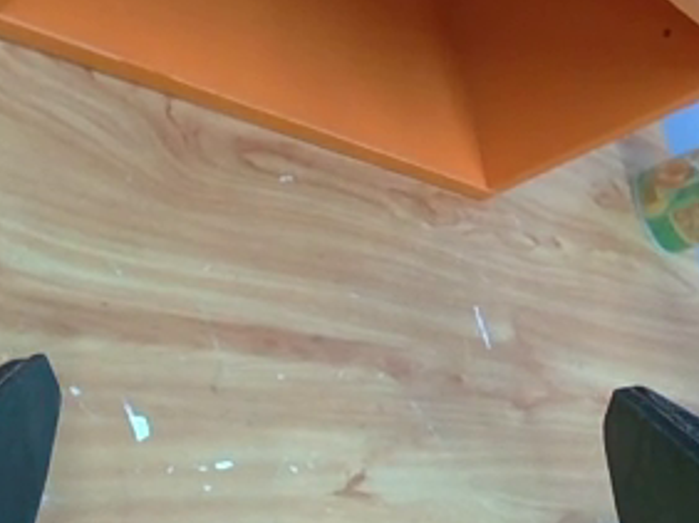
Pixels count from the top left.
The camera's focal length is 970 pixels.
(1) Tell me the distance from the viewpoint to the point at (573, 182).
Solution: 721mm.
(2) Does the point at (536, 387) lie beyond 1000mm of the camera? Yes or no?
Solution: No.
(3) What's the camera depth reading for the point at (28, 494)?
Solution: 138mm.
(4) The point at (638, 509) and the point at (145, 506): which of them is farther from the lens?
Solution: The point at (145, 506).
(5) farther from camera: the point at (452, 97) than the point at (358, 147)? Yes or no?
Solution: Yes.
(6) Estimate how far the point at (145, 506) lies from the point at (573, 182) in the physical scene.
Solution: 469mm.
